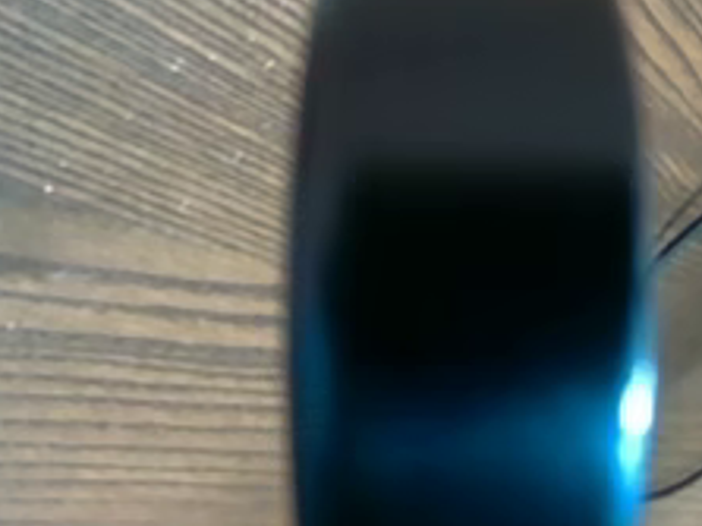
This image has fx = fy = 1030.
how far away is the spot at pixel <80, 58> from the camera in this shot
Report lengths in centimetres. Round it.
approx. 23 cm
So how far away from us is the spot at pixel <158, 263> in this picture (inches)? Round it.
approx. 11 in
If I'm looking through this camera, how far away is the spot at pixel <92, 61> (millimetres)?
approx. 235 mm
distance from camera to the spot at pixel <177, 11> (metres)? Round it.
approx. 0.24 m
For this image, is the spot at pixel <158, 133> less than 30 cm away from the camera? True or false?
true
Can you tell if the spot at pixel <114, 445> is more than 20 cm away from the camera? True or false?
true
